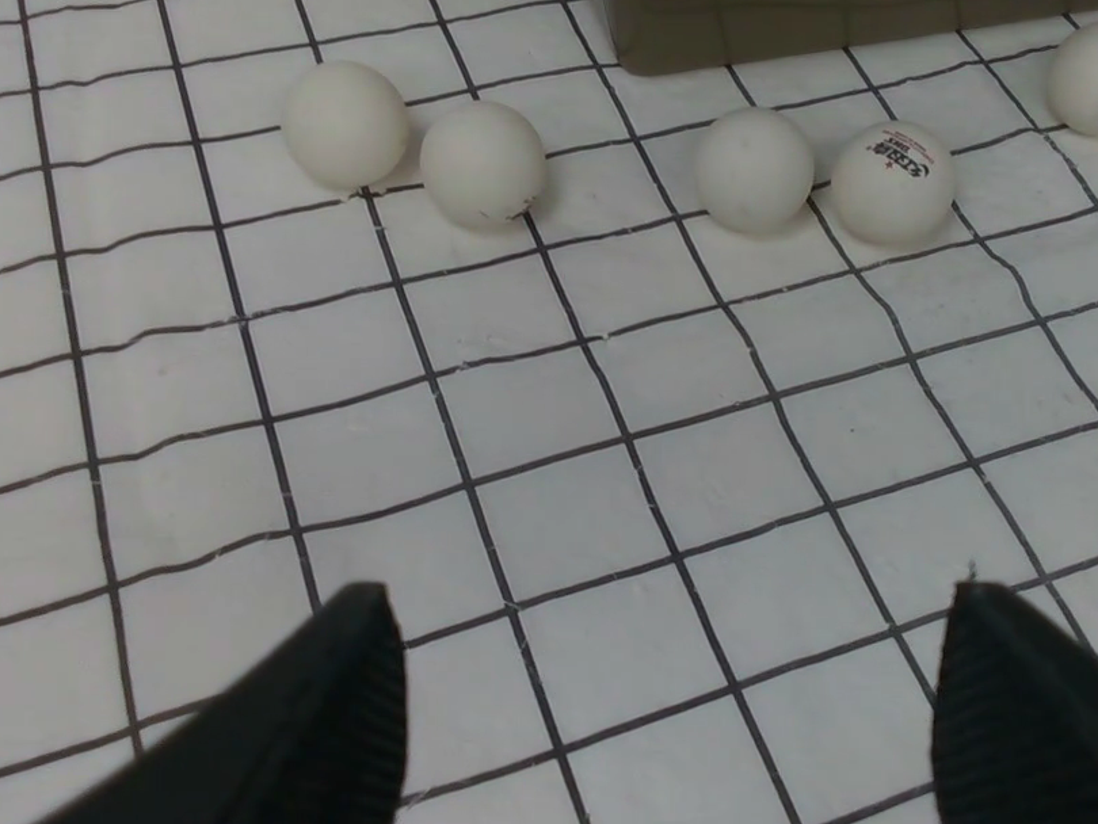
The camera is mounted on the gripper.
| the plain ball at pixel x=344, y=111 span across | 4.1 cm |
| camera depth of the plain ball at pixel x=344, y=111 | 39.3 cm |
